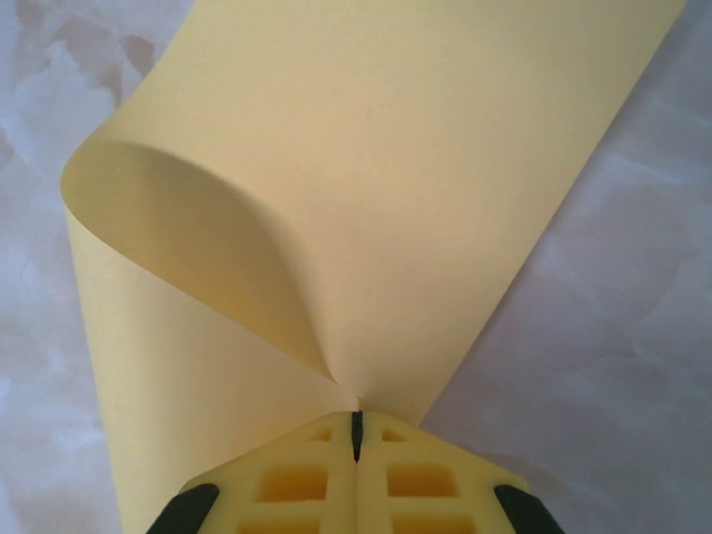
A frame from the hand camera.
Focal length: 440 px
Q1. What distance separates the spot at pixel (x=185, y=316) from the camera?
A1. 0.100 meters

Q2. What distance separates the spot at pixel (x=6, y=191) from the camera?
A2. 0.116 meters

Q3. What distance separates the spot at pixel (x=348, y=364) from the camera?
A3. 0.094 meters

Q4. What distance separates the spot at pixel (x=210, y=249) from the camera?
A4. 0.100 meters

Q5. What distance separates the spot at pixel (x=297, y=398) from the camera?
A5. 0.095 meters

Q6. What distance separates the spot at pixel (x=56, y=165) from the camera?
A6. 0.114 meters

